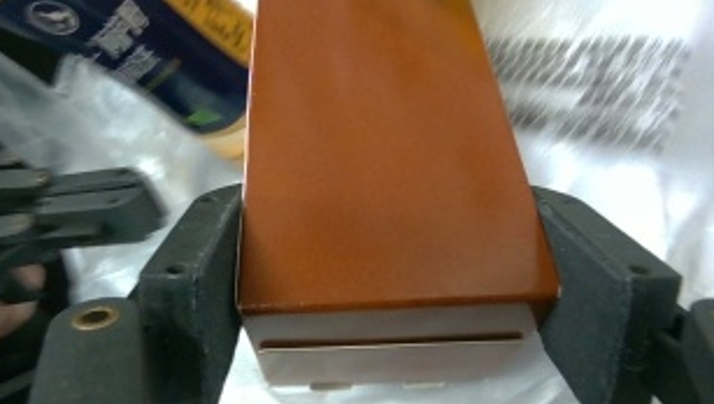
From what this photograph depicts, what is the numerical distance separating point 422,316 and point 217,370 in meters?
0.034

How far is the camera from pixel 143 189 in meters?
0.186

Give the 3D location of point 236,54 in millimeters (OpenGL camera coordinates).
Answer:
(-45, 55, -184)

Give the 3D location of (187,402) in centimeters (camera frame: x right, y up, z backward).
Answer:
(-2.5, -3.0, -7.4)

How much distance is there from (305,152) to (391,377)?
0.168ft

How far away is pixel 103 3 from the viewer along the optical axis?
15.3 cm

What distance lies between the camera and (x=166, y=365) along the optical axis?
7.2 centimetres

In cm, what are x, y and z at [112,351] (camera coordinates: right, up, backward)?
(-3.0, -1.9, -6.2)

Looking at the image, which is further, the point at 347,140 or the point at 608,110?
the point at 608,110

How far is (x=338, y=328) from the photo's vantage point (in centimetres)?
8.9

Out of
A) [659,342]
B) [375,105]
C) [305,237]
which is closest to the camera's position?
[659,342]

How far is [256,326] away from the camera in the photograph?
8.8 centimetres

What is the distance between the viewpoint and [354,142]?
10.5 centimetres

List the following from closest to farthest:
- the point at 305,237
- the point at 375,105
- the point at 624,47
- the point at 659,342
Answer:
the point at 659,342
the point at 305,237
the point at 375,105
the point at 624,47

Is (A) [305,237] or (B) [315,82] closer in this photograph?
(A) [305,237]

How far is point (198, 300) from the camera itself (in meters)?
0.070

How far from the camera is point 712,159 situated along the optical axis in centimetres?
11.1

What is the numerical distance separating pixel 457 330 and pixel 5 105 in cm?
22.0

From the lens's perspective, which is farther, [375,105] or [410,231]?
[375,105]

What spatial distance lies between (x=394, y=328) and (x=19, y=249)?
0.157 m

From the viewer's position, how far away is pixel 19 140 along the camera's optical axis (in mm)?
214

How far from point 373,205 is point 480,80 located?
0.045 m

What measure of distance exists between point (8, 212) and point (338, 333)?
17.3 cm
